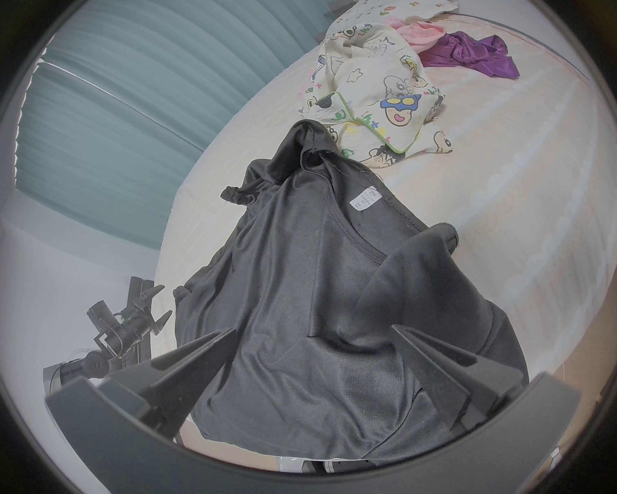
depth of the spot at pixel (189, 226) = 51.4 cm.
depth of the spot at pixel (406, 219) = 14.3 cm.
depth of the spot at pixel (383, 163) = 17.0 cm.
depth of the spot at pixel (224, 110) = 102.8 cm.
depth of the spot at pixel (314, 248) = 18.5 cm.
